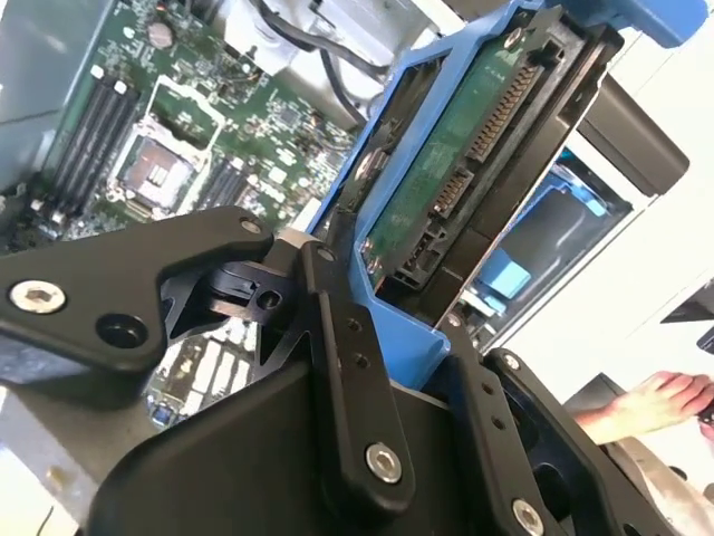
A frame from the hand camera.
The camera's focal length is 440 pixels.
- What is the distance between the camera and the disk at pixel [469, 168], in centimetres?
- around 10.7 centimetres
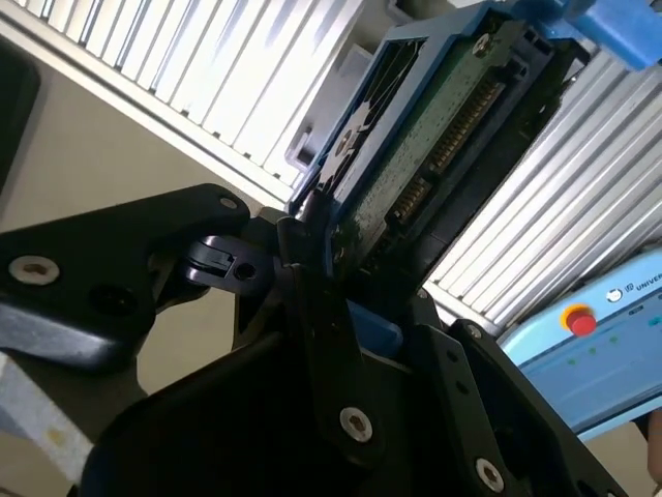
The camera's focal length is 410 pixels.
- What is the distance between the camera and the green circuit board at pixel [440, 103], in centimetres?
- around 11.0 centimetres
